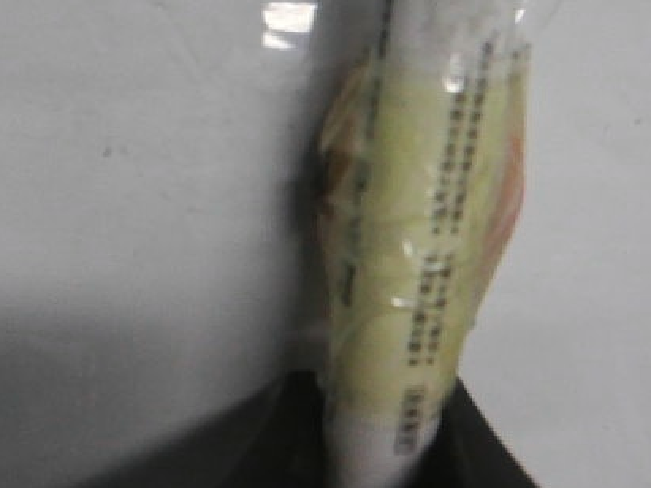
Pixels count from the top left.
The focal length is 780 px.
Which is closer to where the photo was taken from, the taped marker seen at (420, 225) or the surface at (567, 434)?
Answer:
The taped marker seen at (420, 225).
how far away is the surface at (65, 257) from the camera in this shot
Answer:
About 0.109 m.
Say the depth of the surface at (94, 97).
Answer:
About 0.101 m.
How far off is the board seen at (75, 144) from whoever took this picture?
Answer:
About 0.103 m.
What distance is the surface at (430, 292) from the camera at?
Answer:
About 0.086 m.
